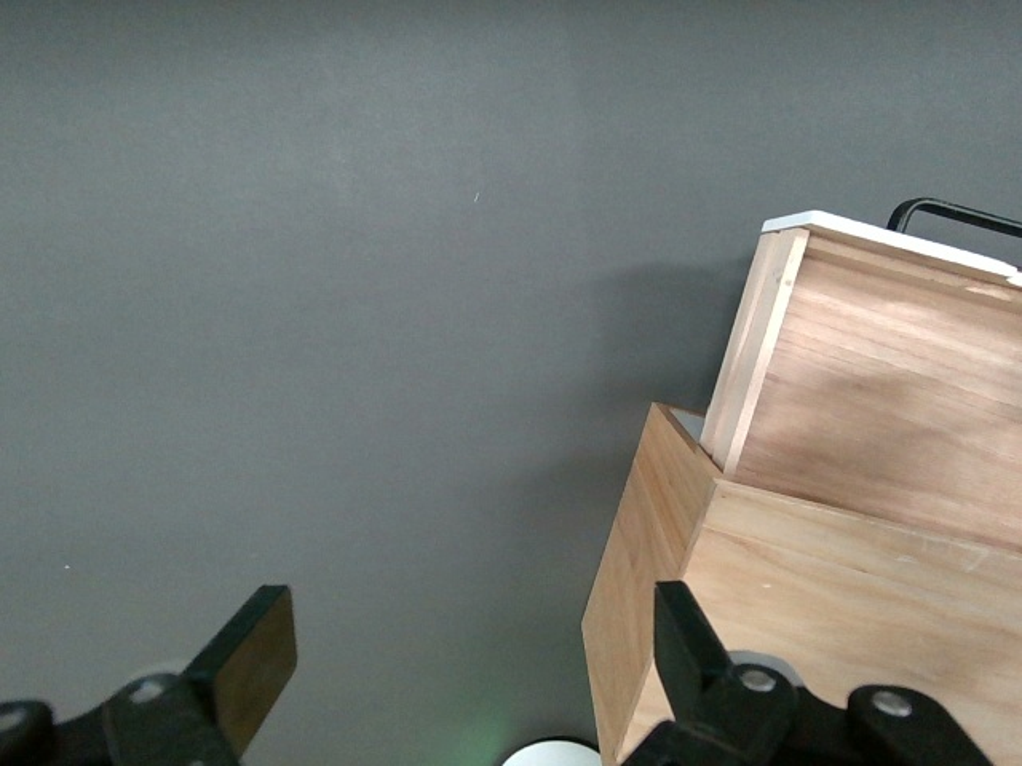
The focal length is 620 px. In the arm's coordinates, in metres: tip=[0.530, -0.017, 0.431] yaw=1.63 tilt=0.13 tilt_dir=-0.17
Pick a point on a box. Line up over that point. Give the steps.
Box: pixel (831, 639)
Spot straight below the gripper: (518, 356)
Error right in the picture ≈ 0.217 m
Error up in the picture ≈ -0.168 m
Picture right, in the arm's axes = (cos(yaw), sin(yaw)) = (cos(1.63), sin(1.63)) = (-0.059, 0.998)
Picture up, in the arm's axes = (-sin(yaw), cos(yaw)) = (-0.998, -0.059)
Move = error right · picture right + error up · picture up = 0.217 · (-0.059, 0.998) + (-0.168) · (-0.998, -0.059) = (0.155, 0.226) m
Goal = tip + move = (0.530, -0.017) + (0.155, 0.226) = (0.685, 0.209) m
Length of the move = √(0.155² + 0.226²) = 0.274 m
Lined up to begin with (within 0.02 m)? 0.274 ≥ 0.02, so no
